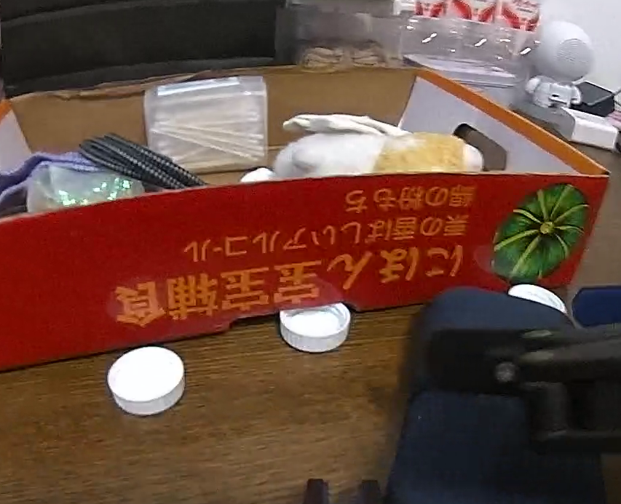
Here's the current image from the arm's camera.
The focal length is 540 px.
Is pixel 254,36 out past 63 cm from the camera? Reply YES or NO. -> NO.
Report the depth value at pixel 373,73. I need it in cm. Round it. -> Pixel 373,73 sits about 42 cm away.
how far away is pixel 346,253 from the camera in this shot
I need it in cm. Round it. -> Looks like 23 cm.
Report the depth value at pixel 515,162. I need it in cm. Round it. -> The depth is 32 cm.
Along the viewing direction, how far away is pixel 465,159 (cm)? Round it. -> 29 cm, roughly.
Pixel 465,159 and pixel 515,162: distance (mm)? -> Approximately 53 mm.
